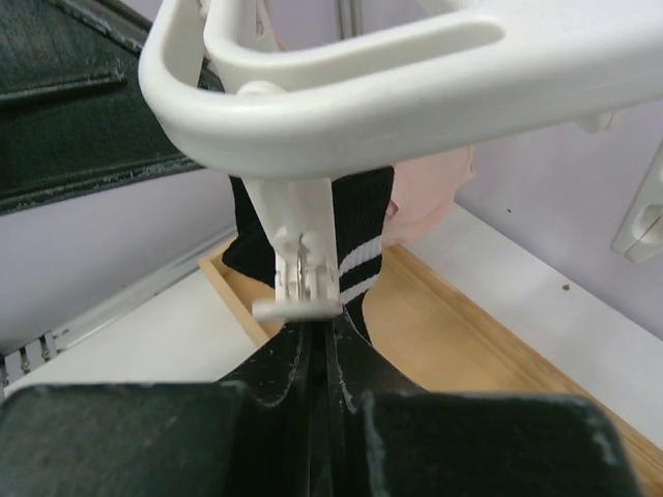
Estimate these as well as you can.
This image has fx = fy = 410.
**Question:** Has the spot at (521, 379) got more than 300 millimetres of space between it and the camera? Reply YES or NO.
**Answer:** YES

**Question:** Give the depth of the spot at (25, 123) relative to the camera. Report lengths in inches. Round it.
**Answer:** ~4 inches

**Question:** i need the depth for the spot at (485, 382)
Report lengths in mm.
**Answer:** ~474 millimetres

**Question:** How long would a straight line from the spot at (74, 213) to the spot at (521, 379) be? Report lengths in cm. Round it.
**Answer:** ~63 centimetres

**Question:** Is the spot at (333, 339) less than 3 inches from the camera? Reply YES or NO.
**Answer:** NO

